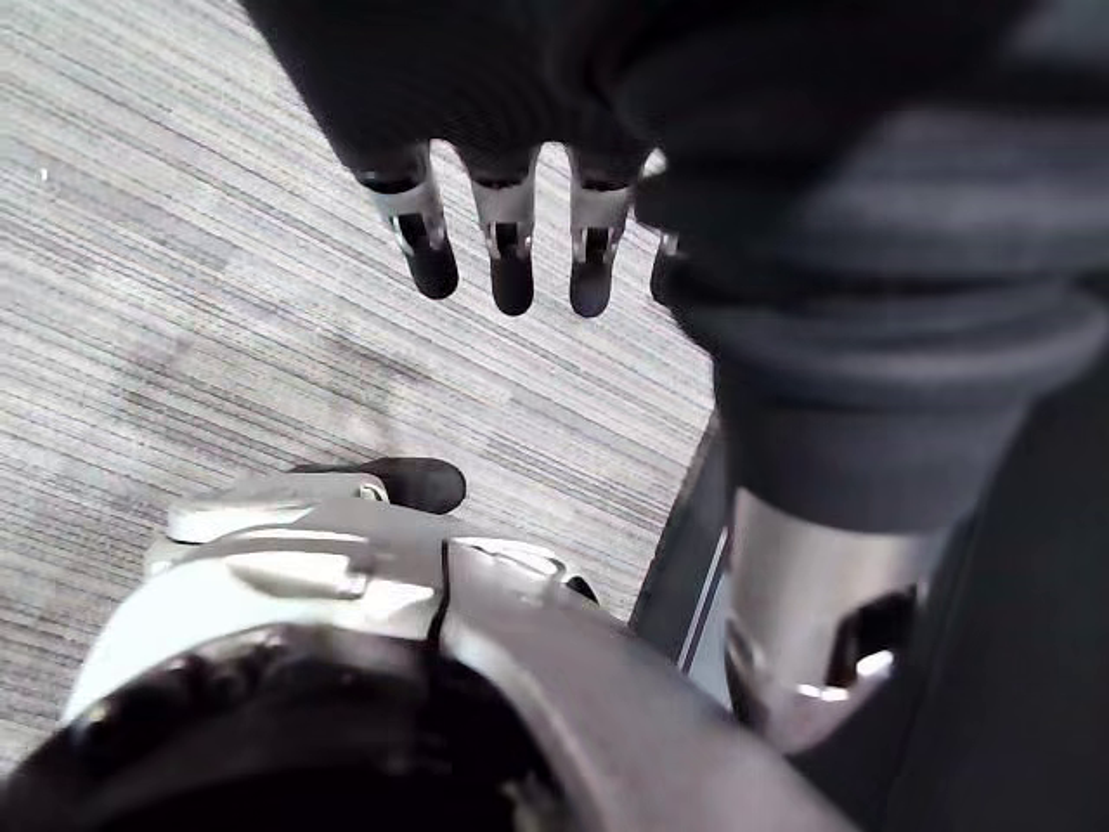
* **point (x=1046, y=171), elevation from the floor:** 22.7 in
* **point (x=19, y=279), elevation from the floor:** 0.0 in
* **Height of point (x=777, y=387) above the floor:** 21.9 in
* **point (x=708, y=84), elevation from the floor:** 22.2 in
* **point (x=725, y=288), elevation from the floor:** 21.8 in
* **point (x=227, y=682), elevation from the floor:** 19.2 in
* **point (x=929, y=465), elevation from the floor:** 22.2 in
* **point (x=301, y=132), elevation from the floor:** 0.0 in
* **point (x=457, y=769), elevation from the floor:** 20.4 in
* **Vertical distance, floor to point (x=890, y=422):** 22.2 in
